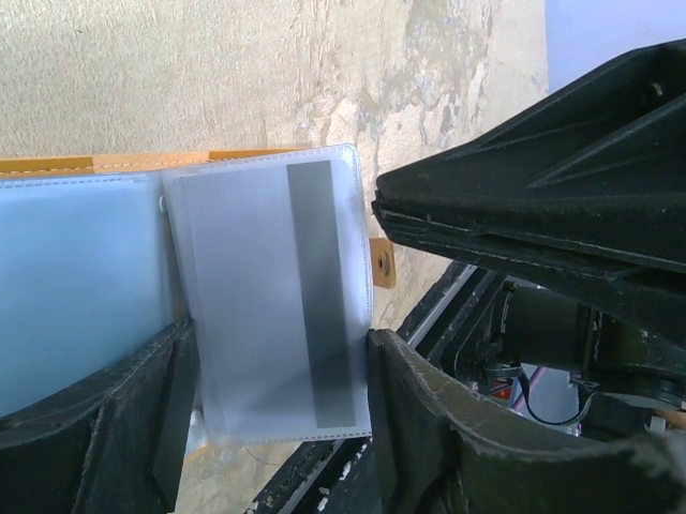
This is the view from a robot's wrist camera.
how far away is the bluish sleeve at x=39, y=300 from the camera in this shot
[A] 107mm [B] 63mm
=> [A] 107mm
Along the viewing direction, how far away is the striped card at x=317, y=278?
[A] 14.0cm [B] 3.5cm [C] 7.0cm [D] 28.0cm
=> [A] 14.0cm
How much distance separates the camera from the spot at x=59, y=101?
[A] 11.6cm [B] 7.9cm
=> [A] 11.6cm
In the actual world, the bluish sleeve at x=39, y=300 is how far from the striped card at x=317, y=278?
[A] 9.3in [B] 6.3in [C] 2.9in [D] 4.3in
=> [C] 2.9in
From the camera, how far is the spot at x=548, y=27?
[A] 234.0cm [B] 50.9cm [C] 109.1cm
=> [B] 50.9cm
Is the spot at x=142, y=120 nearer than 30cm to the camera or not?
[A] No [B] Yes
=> [B] Yes
